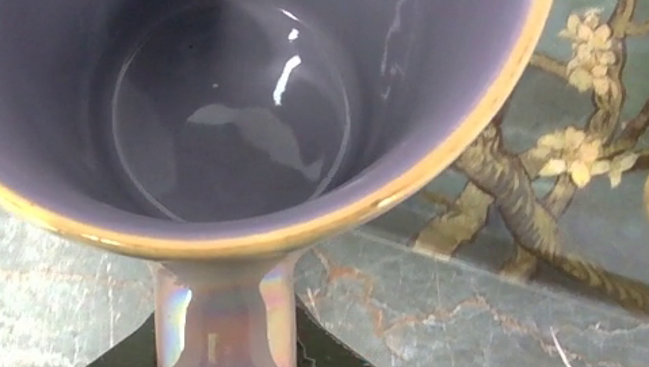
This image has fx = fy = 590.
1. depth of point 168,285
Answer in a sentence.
The estimated depth of point 168,285 from the camera is 82 mm.
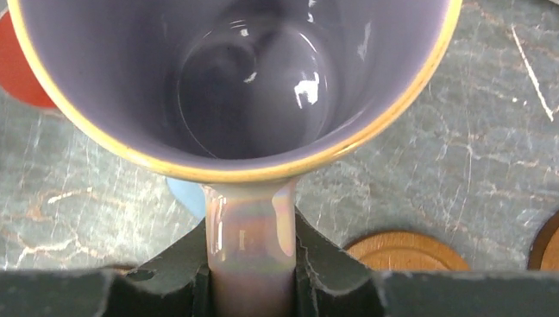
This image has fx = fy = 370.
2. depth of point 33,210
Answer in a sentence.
The estimated depth of point 33,210 from the camera is 254 mm.
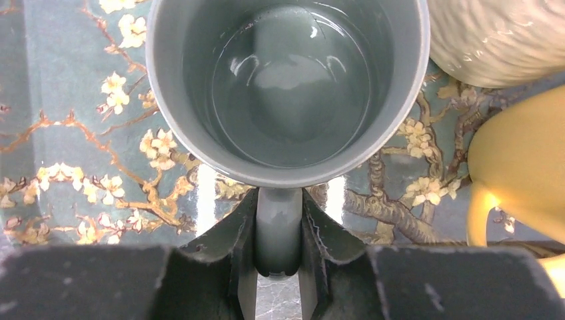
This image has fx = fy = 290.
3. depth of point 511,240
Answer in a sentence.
The estimated depth of point 511,240 from the camera is 181 mm.
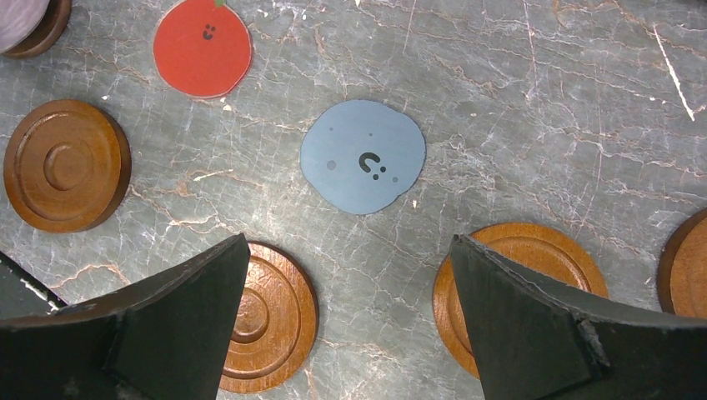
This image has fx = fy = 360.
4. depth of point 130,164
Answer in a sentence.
The estimated depth of point 130,164 from the camera is 291 mm.
